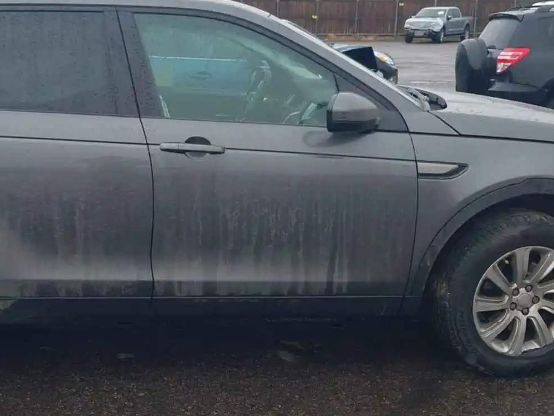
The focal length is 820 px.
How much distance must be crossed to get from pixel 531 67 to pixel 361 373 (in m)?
6.51

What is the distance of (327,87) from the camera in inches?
150

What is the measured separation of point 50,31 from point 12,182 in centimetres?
75

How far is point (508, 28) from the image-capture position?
1009 centimetres

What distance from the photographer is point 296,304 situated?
12.6ft

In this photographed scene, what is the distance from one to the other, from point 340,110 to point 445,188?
2.06 ft

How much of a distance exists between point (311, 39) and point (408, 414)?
1.75 metres

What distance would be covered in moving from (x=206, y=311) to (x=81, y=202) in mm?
766

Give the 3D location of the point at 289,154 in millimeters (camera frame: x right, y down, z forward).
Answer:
(56, -240, 3700)

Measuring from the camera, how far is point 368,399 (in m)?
3.84

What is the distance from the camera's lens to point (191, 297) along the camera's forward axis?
3748 millimetres

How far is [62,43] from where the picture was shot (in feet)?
12.1

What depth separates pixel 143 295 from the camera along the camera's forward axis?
3.70 meters

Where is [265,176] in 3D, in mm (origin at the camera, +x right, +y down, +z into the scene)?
(-54, -141, 3675)

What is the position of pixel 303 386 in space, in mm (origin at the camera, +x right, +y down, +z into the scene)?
(120, 831, 3934)

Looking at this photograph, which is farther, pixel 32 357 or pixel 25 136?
pixel 32 357

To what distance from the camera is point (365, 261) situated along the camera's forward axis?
152 inches

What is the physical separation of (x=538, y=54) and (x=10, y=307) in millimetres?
7665

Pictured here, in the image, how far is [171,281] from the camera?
371 cm
